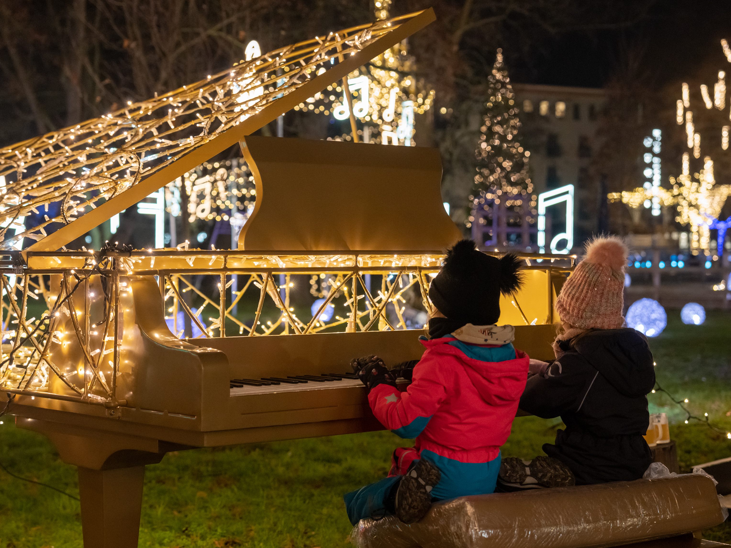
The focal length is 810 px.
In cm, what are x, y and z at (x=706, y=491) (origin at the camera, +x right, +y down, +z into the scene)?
(152, 97, 362)

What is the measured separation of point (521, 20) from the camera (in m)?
17.8

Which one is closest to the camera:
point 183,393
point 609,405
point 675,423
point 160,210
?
point 183,393

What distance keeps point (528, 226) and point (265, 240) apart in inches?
1064

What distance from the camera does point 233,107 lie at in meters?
4.68

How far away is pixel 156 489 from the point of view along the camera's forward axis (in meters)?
6.33

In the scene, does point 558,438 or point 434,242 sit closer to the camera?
point 558,438

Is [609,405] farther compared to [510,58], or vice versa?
[510,58]

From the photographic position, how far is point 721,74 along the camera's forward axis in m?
26.5

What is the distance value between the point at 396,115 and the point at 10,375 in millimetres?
12257

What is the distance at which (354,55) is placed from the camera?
4441mm

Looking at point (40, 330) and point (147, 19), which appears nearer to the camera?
point (40, 330)

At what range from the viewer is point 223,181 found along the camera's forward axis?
13.6m

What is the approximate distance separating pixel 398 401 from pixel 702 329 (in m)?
15.2

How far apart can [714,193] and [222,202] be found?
2445cm

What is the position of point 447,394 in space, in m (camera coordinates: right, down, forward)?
(0.33, 0.48, 3.21)

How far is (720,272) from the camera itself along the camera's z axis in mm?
26297

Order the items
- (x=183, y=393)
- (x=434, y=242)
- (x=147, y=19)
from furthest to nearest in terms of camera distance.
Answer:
1. (x=147, y=19)
2. (x=434, y=242)
3. (x=183, y=393)

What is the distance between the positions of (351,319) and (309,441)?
423 centimetres

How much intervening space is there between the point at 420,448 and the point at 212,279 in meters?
17.2

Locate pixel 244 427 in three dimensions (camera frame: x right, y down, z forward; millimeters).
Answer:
(-451, 572, 3033)

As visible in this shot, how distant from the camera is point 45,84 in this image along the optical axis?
2270cm

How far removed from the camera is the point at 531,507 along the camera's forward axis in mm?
3193
